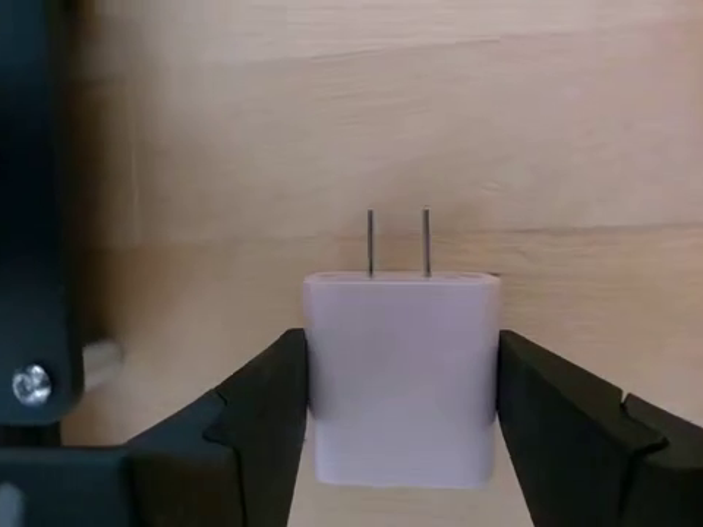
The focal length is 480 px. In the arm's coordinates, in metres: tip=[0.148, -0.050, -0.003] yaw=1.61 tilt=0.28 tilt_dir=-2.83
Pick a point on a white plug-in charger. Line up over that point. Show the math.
White plug-in charger: pixel (402, 327)
Spot straight below the gripper: (386, 351)
Offset right in the picture ≈ 0.003 m
Offset up in the picture ≈ 0.008 m
Picture right, in the arm's axes = (cos(yaw), sin(yaw)) = (cos(1.61), sin(1.61)) = (-0.039, 0.999)
Picture up, in the arm's axes = (-sin(yaw), cos(yaw)) = (-0.999, -0.039)
Move = offset right × picture right + offset up × picture up = 0.003 × (-0.039, 0.999) + 0.008 × (-0.999, -0.039) = (-0.008, 0.003) m
Goal = tip + move = (0.148, -0.050) + (-0.008, 0.003) = (0.140, -0.047) m
Distance to move = √((-0.008)² + 0.003²) = 0.009 m
Lined up before moving (within 0.02 m)? 0.009 < 0.02, so yes
